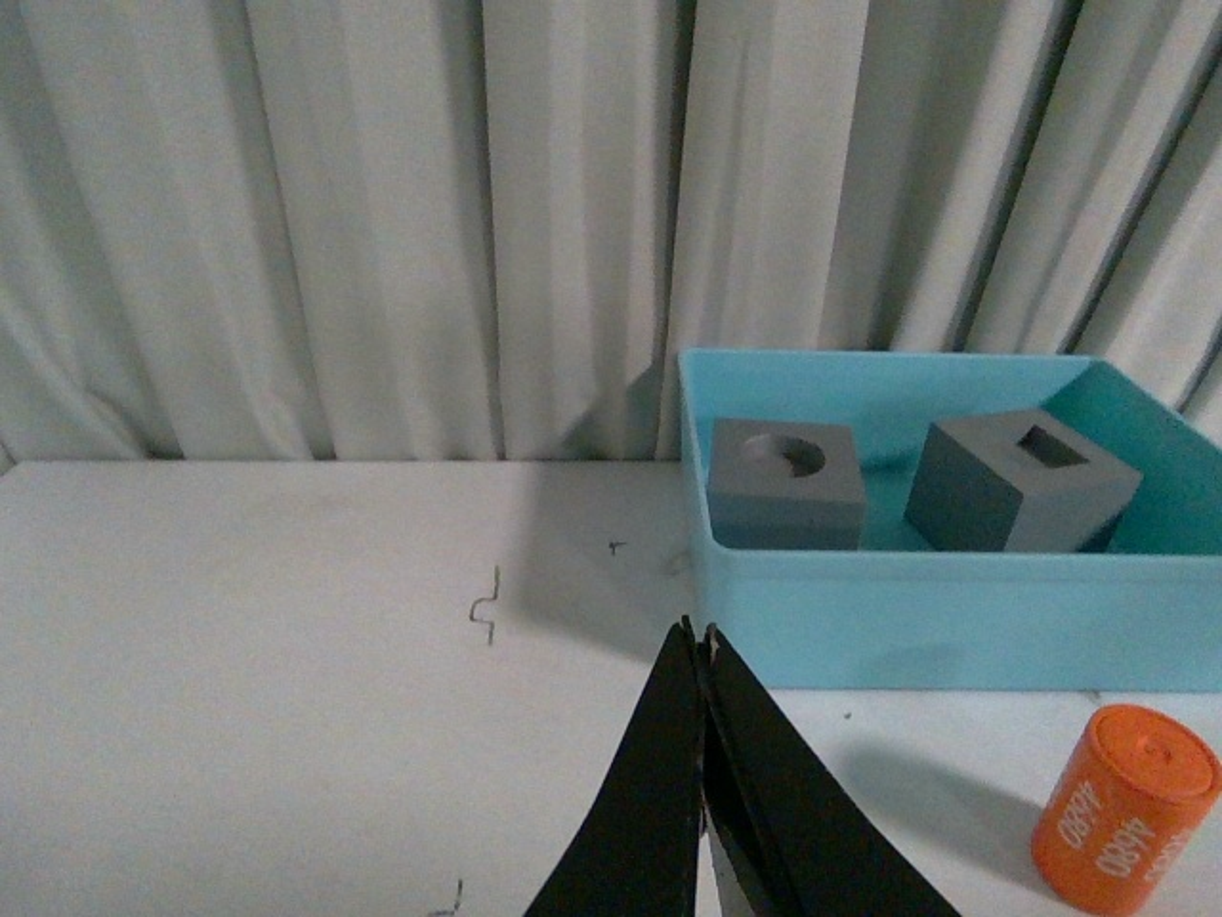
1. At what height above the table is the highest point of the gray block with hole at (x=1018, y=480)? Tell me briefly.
Its top is 89 millimeters up.
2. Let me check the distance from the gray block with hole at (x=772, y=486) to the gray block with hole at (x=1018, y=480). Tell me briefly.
Looks like 148 millimeters.
